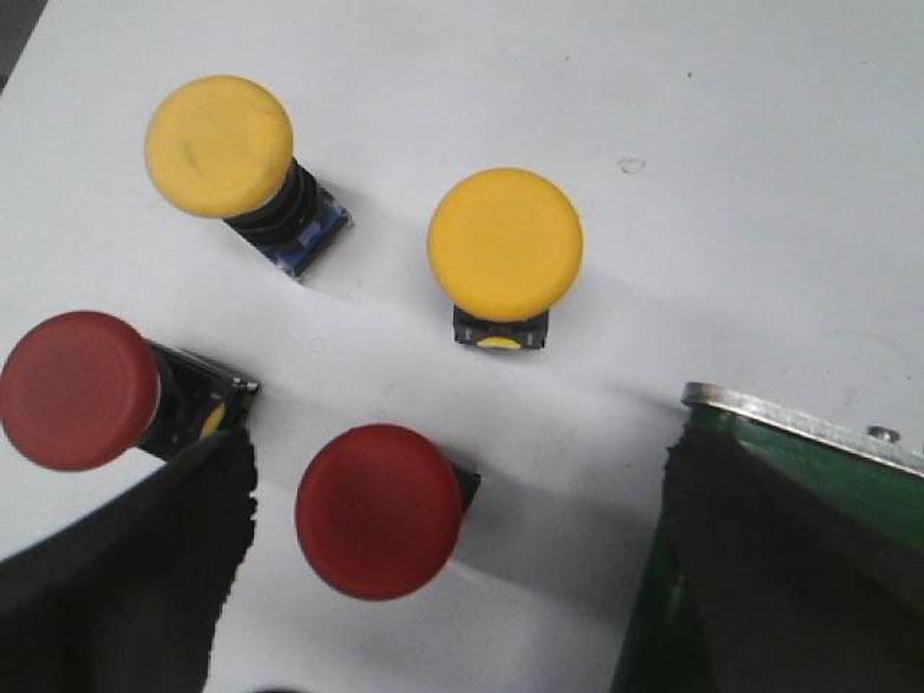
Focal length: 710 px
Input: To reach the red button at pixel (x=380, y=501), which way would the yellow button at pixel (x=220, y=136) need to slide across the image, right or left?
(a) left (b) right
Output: b
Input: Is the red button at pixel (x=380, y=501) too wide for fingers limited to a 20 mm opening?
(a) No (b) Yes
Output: b
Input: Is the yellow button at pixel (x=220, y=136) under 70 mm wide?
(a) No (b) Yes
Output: b
